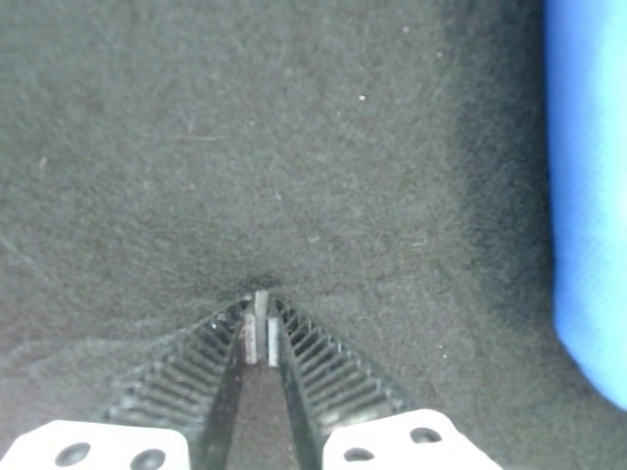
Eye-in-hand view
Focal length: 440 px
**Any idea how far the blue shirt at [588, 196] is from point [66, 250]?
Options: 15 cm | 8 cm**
15 cm

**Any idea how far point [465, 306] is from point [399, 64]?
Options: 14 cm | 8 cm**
8 cm

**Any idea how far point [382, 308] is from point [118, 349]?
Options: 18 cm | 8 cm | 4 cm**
8 cm

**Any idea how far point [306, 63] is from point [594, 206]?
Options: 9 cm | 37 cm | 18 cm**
9 cm

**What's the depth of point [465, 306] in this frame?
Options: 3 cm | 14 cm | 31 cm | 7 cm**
14 cm

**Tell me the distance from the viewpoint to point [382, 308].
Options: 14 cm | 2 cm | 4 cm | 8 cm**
14 cm

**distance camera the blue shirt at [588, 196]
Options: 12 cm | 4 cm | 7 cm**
12 cm

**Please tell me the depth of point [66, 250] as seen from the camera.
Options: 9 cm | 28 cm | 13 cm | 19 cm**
13 cm

